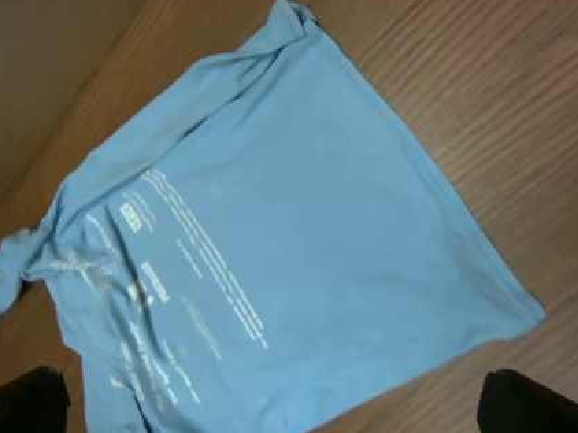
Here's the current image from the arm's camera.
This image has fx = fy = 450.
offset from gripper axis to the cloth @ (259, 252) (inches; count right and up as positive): [-0.7, -6.2]
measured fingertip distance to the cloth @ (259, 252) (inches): 15.7
